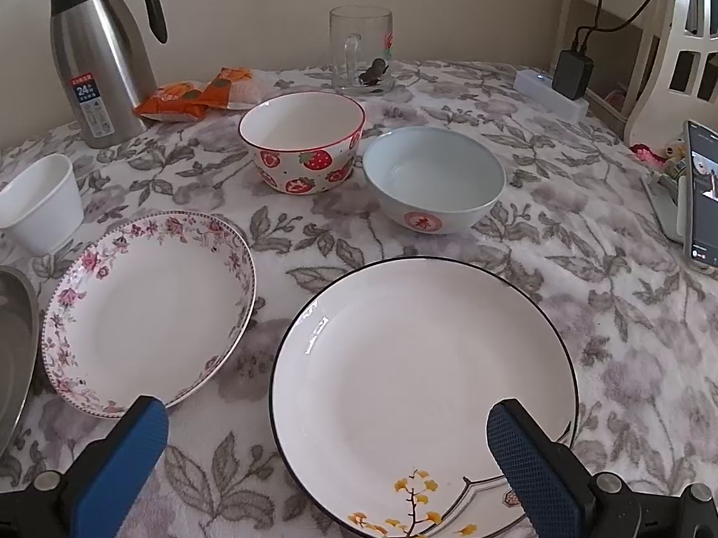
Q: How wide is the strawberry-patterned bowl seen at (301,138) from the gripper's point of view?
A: In reality, the strawberry-patterned bowl seen at (301,138) is 93 millimeters wide.
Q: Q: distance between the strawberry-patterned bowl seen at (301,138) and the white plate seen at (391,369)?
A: A string stretched from the strawberry-patterned bowl seen at (301,138) to the white plate seen at (391,369) would measure 263 millimeters.
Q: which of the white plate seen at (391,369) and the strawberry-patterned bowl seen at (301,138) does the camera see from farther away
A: Of the white plate seen at (391,369) and the strawberry-patterned bowl seen at (301,138), the one sitting further away is the strawberry-patterned bowl.
